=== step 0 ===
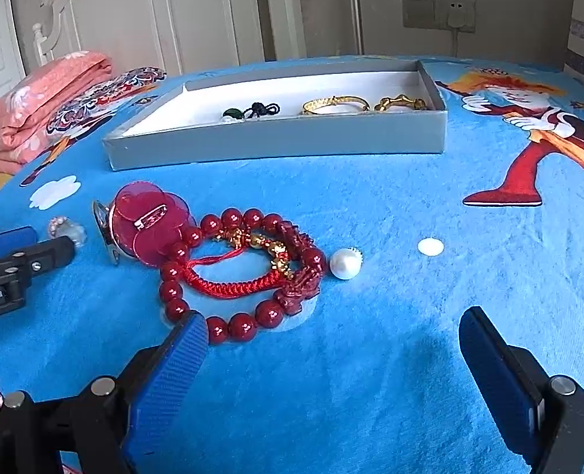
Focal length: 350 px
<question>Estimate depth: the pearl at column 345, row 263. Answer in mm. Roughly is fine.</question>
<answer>154 mm</answer>
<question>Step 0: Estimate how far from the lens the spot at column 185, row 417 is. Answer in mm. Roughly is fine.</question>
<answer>117 mm</answer>
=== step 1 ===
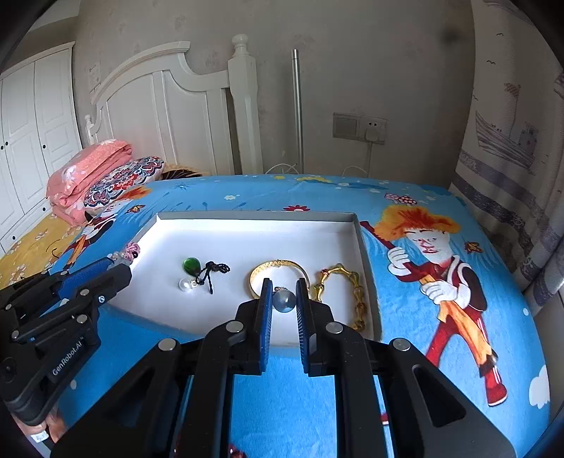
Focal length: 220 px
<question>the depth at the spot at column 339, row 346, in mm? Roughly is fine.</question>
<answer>65 mm</answer>
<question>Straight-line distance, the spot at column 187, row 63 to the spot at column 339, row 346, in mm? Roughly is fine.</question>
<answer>1040 mm</answer>
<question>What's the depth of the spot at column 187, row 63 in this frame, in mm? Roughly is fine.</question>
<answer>640 mm</answer>
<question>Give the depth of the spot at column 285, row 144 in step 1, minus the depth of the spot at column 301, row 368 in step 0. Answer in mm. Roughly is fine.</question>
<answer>625 mm</answer>
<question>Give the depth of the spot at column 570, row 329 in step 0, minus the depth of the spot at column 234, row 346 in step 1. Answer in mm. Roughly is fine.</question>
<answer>40 mm</answer>
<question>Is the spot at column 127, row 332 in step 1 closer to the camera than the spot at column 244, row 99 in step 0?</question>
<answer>Yes</answer>
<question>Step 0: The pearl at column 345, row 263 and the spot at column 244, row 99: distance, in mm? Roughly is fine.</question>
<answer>293 mm</answer>
